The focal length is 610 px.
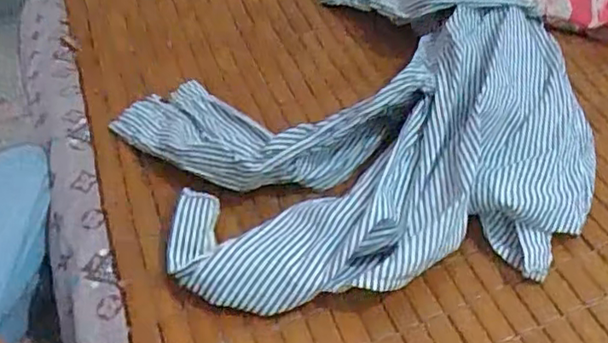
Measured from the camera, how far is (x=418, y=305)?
505mm

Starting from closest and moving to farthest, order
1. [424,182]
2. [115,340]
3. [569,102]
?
[115,340], [424,182], [569,102]

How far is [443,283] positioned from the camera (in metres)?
0.513

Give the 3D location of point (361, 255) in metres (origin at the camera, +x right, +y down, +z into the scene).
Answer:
(0.048, 0.070, 0.515)

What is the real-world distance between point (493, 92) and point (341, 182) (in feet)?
0.563

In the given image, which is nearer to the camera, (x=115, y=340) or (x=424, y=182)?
(x=115, y=340)

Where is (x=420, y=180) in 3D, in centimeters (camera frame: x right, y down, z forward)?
(10.5, 0.8, 54.6)

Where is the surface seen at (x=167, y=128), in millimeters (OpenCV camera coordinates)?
(-137, -44, 624)

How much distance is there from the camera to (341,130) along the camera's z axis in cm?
58.0

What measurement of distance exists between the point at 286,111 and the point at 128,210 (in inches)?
9.70

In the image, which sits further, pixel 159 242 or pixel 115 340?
pixel 159 242

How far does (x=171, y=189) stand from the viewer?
23.09 inches

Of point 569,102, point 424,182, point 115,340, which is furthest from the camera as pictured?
point 569,102

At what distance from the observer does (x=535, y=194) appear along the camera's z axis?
538mm

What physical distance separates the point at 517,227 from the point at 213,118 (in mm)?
329

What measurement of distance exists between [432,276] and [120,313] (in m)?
0.258

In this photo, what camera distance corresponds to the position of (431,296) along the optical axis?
20.04 inches

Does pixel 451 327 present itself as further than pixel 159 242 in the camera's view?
No

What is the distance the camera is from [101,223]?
22.38 inches

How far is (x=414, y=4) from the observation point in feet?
2.444

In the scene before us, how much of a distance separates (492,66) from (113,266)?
1.308 ft

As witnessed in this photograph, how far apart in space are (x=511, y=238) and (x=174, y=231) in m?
0.294

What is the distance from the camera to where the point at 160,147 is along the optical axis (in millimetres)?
613
